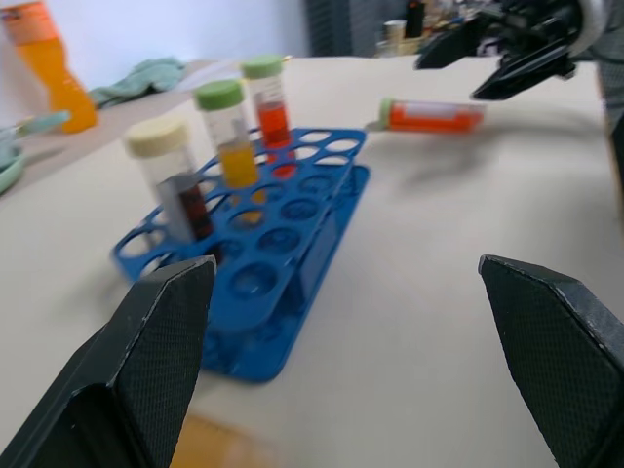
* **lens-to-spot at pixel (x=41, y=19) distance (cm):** 54
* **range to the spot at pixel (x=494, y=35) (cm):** 33
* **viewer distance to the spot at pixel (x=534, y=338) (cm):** 8
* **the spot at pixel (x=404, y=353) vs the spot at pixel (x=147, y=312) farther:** spot at pixel (x=404, y=353)
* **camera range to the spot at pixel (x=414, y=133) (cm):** 43
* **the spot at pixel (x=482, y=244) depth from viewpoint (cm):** 27
